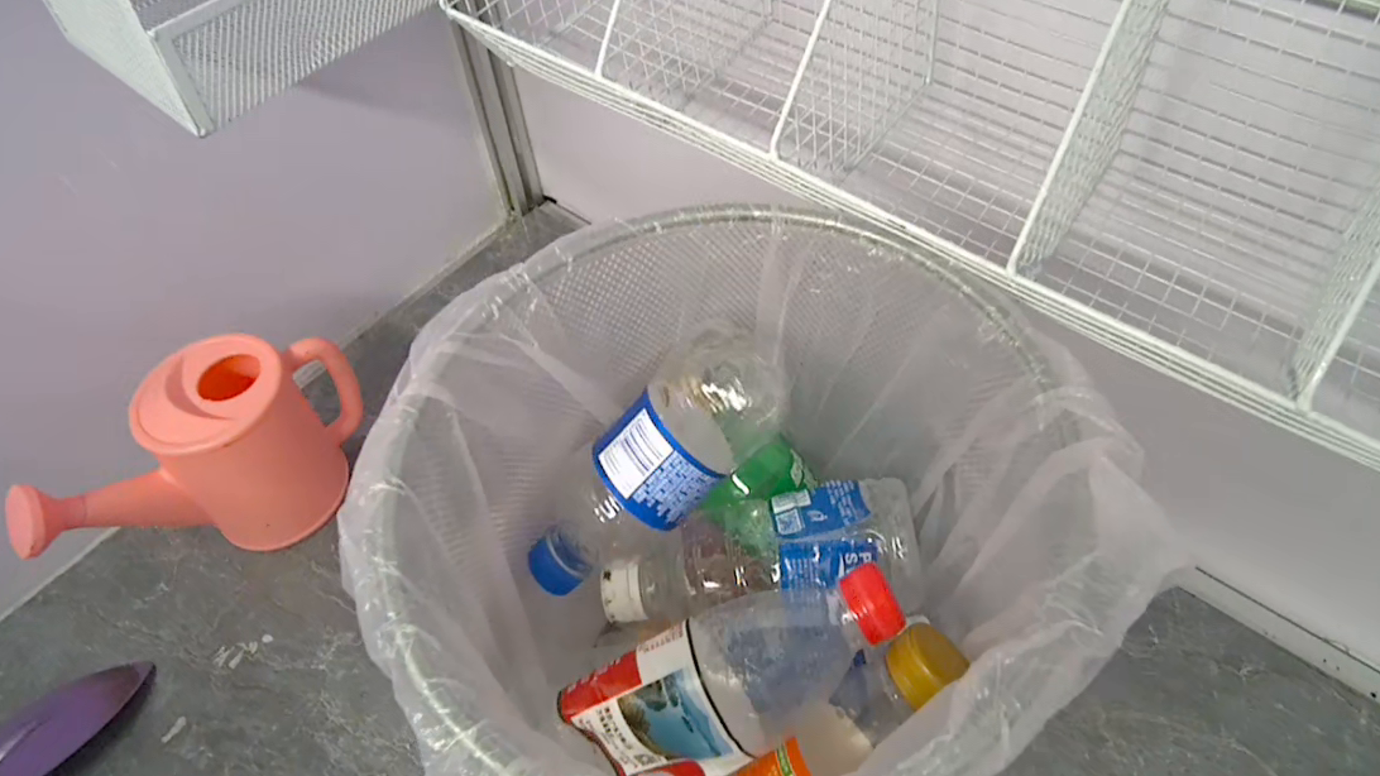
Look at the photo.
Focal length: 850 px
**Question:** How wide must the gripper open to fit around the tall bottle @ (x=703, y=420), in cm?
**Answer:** 5.3

